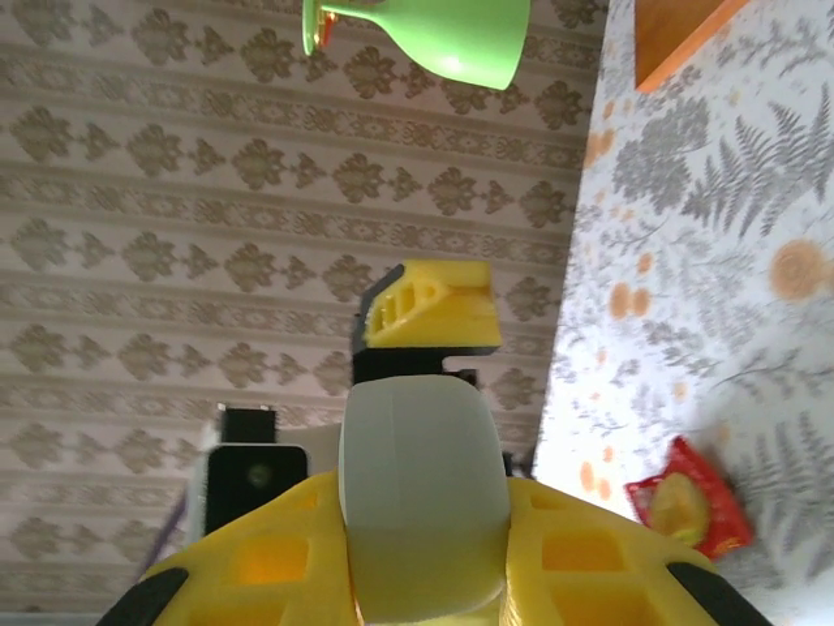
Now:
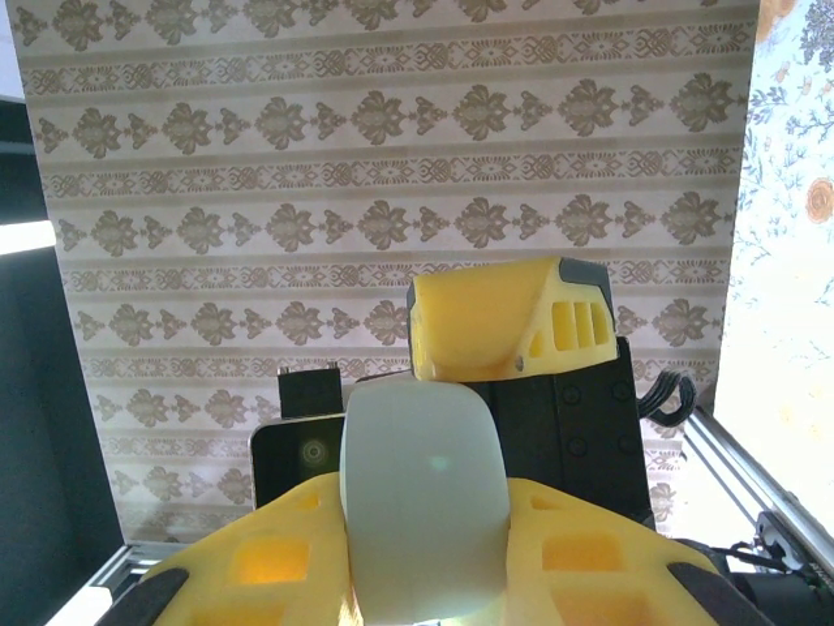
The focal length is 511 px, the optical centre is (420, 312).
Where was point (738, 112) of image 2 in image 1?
[568, 218]
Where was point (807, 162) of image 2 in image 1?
[613, 269]
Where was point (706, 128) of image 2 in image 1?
[545, 226]
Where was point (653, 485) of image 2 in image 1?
hidden
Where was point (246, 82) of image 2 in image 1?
[122, 103]
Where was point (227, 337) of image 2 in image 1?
[53, 364]
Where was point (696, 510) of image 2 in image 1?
hidden
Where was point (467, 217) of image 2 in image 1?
[334, 271]
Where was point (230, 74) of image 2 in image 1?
[104, 91]
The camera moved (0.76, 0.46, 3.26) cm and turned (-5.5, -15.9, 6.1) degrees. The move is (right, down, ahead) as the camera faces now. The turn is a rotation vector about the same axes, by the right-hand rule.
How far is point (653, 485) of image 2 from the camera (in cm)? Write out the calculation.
Match in image 1: hidden, so can't triangulate
Estimated depth: about 75.7 cm
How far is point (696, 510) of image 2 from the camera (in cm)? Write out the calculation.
Match in image 1: hidden, so can't triangulate
Estimated depth: about 69.1 cm
